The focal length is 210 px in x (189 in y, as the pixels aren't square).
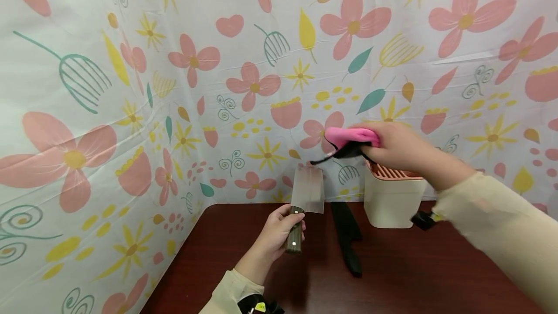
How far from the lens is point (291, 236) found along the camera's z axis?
0.411 metres

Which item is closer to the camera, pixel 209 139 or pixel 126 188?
pixel 126 188

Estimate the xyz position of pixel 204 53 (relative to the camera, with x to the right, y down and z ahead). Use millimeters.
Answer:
(-176, -303, 543)

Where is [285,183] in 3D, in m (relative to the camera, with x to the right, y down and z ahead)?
(0.052, 0.104, 0.745)

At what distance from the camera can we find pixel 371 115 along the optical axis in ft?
1.867

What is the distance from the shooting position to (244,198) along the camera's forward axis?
812mm

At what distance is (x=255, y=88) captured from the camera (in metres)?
0.577

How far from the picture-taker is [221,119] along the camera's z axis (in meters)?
0.637

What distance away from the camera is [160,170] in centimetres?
49.3

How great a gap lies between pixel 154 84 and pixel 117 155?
0.289 metres

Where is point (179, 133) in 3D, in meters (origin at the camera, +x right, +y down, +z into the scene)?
(-0.289, -0.081, 0.649)

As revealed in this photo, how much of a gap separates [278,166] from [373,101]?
35.4 cm

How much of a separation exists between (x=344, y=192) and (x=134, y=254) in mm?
625

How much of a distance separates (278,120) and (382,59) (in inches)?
11.91

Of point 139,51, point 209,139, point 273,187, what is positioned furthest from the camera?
point 273,187

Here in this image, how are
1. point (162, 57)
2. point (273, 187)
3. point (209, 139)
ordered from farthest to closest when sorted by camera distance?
point (273, 187), point (209, 139), point (162, 57)

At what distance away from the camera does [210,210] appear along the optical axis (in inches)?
32.25

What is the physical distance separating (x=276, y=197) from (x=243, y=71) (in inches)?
19.78

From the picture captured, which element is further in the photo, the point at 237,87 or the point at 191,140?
the point at 191,140

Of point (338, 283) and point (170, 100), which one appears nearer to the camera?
point (338, 283)

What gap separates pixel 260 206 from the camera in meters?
0.926

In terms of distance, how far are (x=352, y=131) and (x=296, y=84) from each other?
248 mm

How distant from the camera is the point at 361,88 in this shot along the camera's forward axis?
542mm
